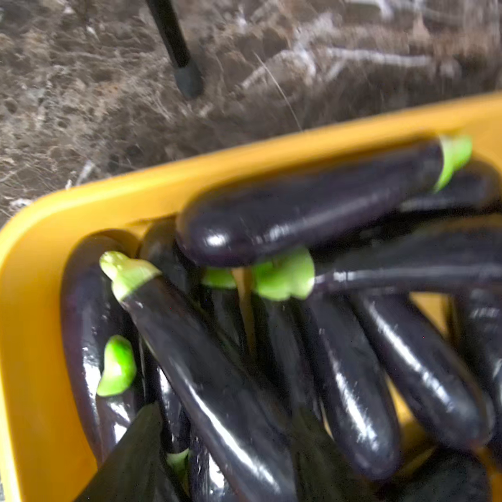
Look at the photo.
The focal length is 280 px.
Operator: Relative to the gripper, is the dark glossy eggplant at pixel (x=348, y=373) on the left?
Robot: No.
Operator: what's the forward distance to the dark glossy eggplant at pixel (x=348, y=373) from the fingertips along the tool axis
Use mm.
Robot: 57mm.
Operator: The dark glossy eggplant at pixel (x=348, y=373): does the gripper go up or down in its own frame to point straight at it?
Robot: Down.
